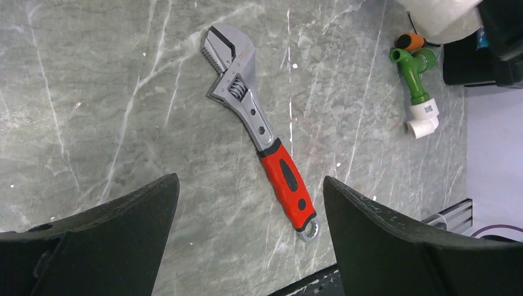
If the red handle is ranked as less distant from the camera than the green tap, is that ranking correct or wrong? correct
Suppose the green tap gets packed so it sits right over the red handle. In the photo, does the green tap move left or right? left
Is it untrue that the green tap is not right of the red handle? yes
Suppose both were swapped for identical balls at the same spots. Which ball would appear tinier, the green tap or the red handle? the green tap
